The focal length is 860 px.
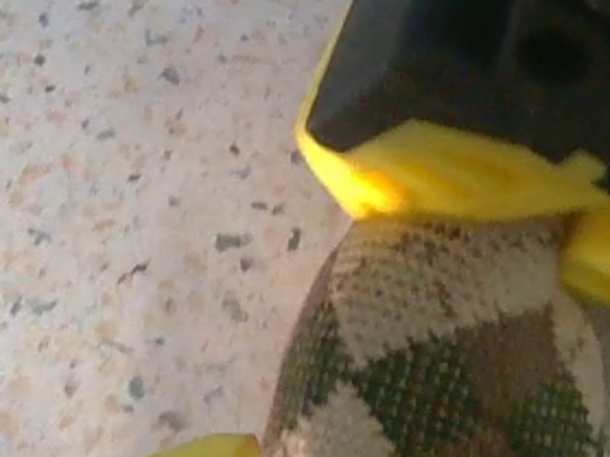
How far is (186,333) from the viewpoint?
0.143 m

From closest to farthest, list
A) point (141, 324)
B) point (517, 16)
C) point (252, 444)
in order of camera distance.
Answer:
point (517, 16) → point (252, 444) → point (141, 324)

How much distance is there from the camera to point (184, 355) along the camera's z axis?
0.467ft

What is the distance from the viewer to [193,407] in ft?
0.460

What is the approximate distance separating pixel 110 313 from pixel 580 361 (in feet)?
0.244

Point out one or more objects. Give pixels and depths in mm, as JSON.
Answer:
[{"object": "rolled brown-and-tan checked sock", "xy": [462, 438], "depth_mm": 98}]

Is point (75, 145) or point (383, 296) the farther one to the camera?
point (75, 145)

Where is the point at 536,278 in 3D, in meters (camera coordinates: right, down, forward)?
(0.029, 0.006, 0.105)

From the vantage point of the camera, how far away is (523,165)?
0.079 meters

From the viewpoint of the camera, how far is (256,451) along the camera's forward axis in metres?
0.093

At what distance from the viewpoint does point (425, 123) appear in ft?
0.256

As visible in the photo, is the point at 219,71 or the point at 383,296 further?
the point at 219,71

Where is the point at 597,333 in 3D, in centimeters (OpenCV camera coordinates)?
(4.2, 1.5, 12.0)

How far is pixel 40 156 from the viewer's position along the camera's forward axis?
0.489 ft

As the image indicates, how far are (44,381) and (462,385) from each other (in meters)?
0.069

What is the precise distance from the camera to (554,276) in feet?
0.351

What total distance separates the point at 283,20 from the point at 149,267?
2.04 inches

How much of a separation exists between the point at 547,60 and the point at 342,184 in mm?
45
